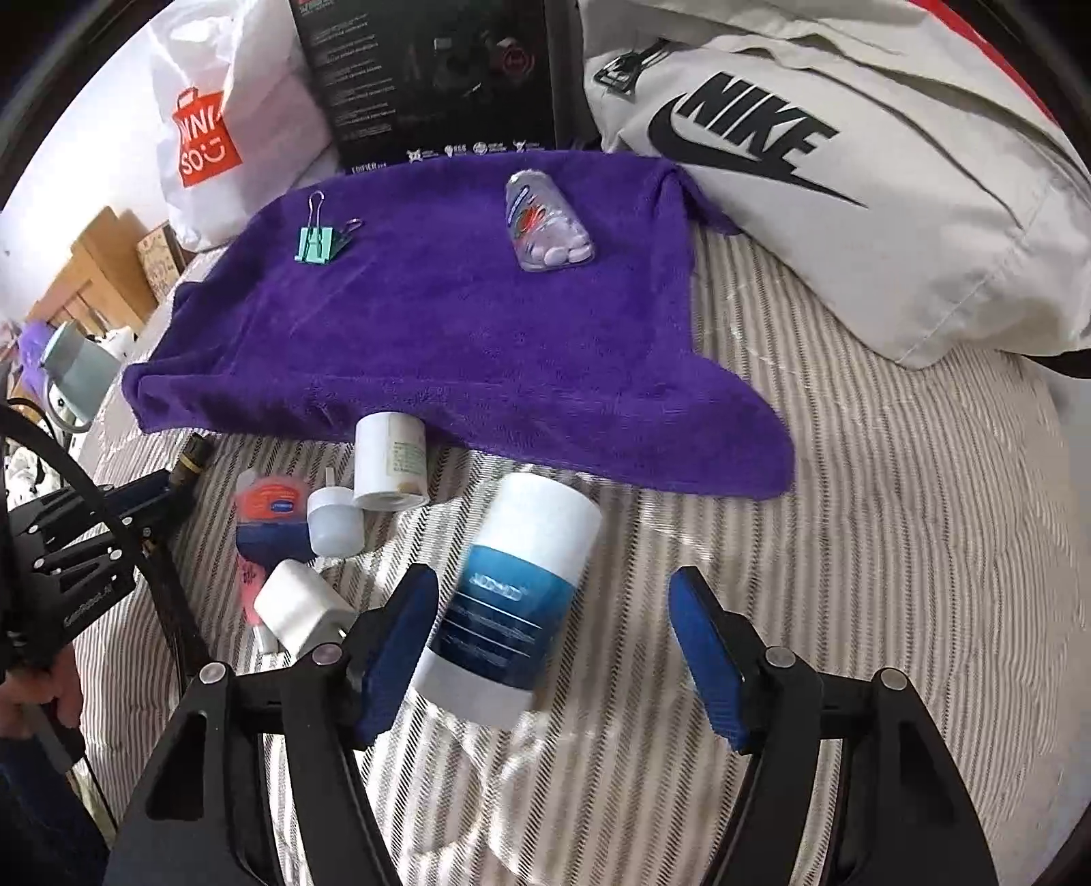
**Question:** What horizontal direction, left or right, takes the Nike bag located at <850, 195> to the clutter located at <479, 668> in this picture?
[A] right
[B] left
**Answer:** B

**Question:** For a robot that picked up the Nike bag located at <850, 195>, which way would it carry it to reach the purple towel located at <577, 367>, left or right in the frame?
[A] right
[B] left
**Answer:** B

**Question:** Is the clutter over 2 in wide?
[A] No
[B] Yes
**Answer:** A

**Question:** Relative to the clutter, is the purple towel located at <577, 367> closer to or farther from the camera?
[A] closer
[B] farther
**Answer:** B

